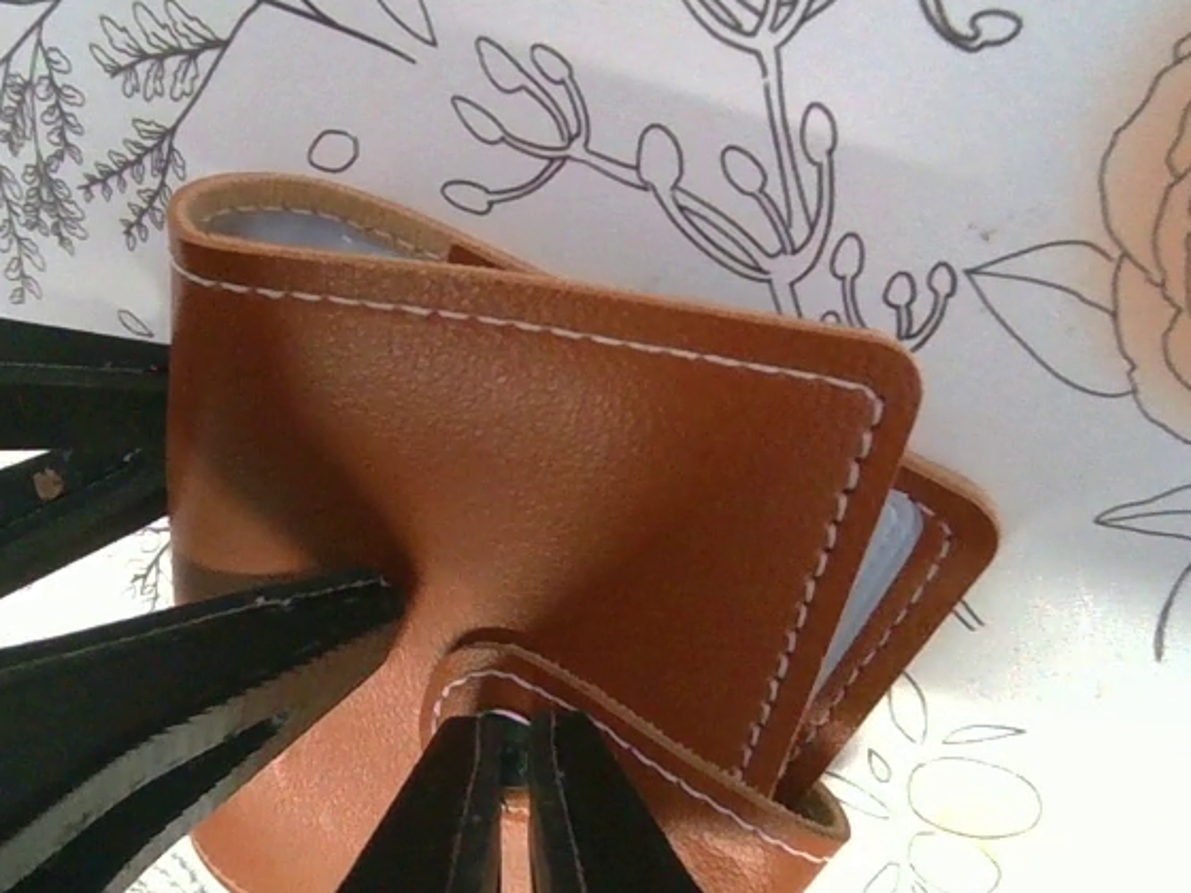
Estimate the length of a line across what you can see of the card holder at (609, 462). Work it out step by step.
True size ≈ 8.3 cm
Edges: (173, 549), (983, 564)
Apparent size = √((983 − 173)² + (564 − 549)²) = 810 px
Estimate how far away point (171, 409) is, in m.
0.095
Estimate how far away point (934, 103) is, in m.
0.070
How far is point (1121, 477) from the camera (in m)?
0.076
